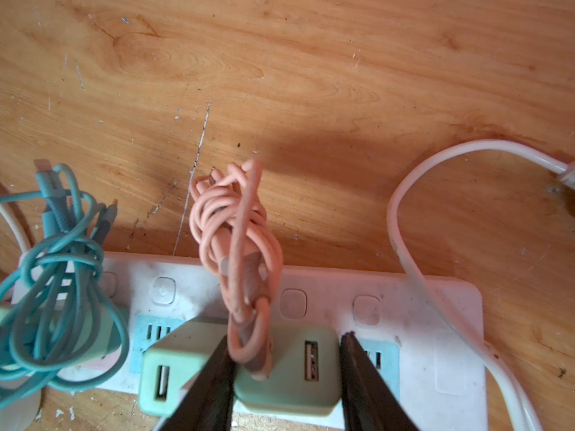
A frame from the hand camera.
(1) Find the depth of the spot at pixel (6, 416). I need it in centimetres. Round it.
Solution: roughly 17 cm
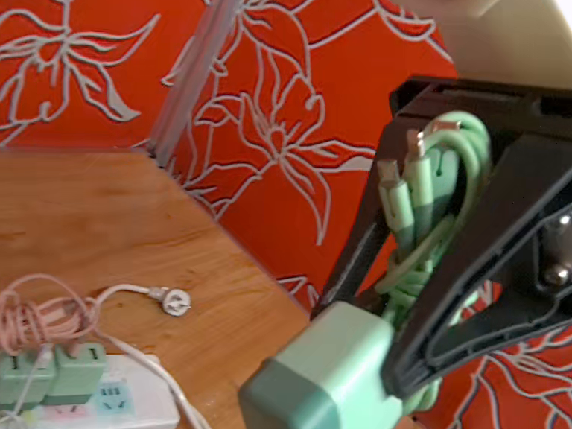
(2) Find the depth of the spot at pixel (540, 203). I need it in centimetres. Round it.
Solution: roughly 14 cm
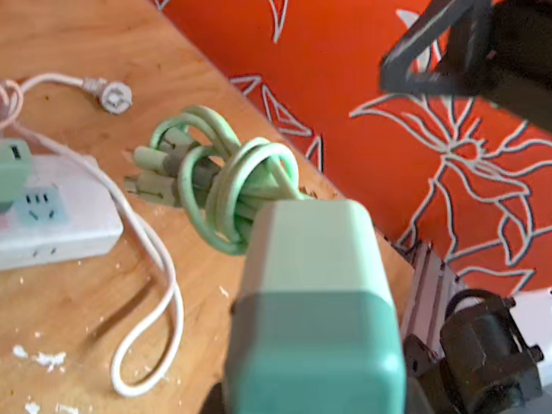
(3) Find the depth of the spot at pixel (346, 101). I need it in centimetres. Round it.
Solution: roughly 78 cm
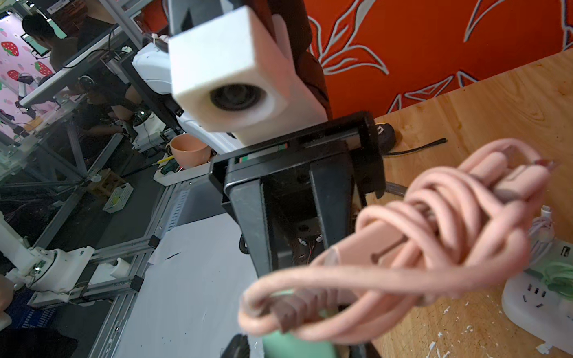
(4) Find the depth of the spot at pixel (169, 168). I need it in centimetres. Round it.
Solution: roughly 94 cm
